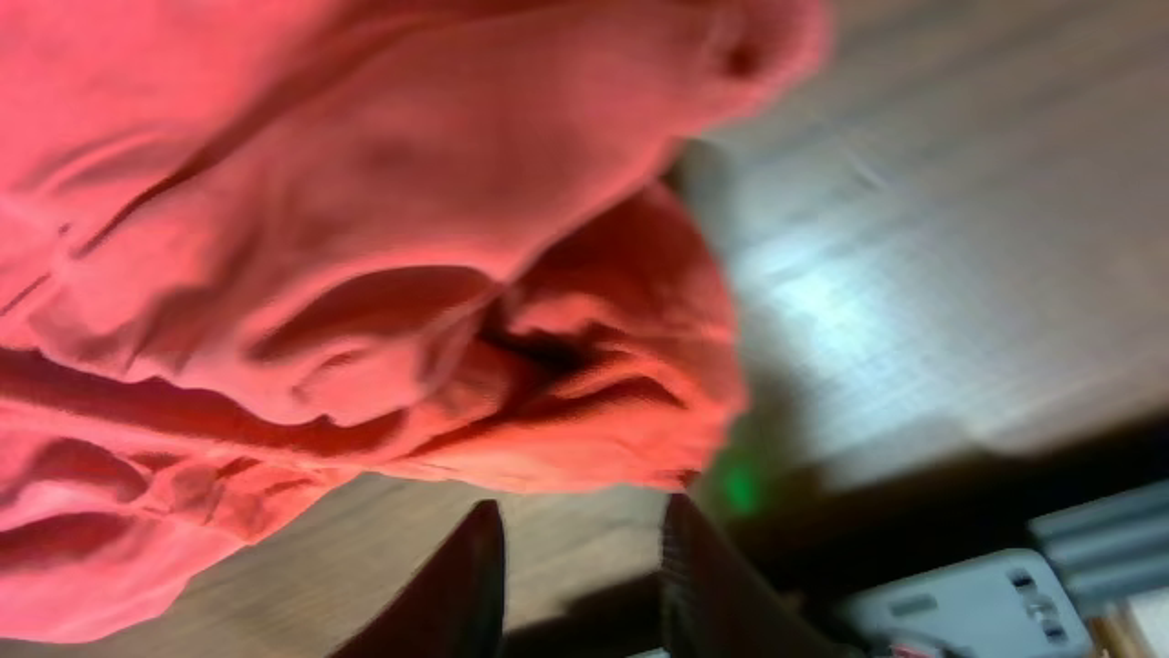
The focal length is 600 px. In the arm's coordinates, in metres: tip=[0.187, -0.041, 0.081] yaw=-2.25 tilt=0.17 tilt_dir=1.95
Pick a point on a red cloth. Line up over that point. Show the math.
Red cloth: pixel (358, 265)
Where the gripper would land: (600, 336)
Error right in the picture ≈ -0.049 m
Error up in the picture ≈ 0.025 m
Picture right, in the arm's axes = (cos(yaw), sin(yaw)) = (cos(-2.25), sin(-2.25)) = (-0.628, -0.778)
Picture up, in the arm's axes = (-sin(yaw), cos(yaw)) = (0.778, -0.628)
Move = error right × picture right + error up × picture up = -0.049 × (-0.628, -0.778) + 0.025 × (0.778, -0.628) = (0.050, 0.022) m
New position = tip + move = (0.187, -0.041) + (0.050, 0.022) = (0.237, -0.019) m
Length of the move = √(0.050² + 0.022²) = 0.055 m
Lined up before moving (within 0.02 m)? 0.055 ≥ 0.02, so no
